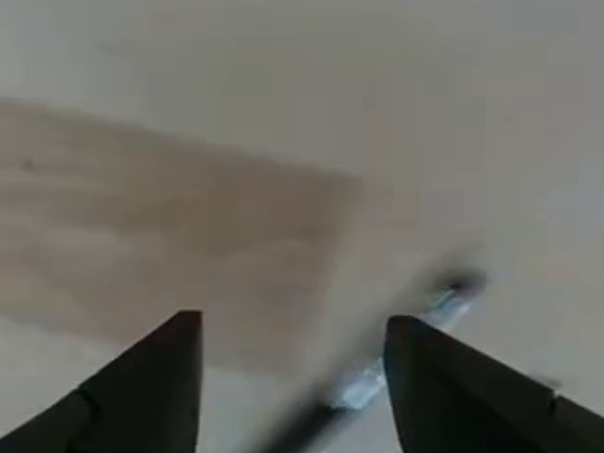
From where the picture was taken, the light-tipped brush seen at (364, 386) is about 5.3 in away.
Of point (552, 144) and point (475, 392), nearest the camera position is point (475, 392).
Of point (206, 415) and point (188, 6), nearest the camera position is point (188, 6).
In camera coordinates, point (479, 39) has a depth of 4.2 in.
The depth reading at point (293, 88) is 4.3 in.
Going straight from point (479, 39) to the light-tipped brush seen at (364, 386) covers 2.8 in.
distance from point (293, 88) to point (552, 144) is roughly 1.8 in
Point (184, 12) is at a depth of 4.0 in.
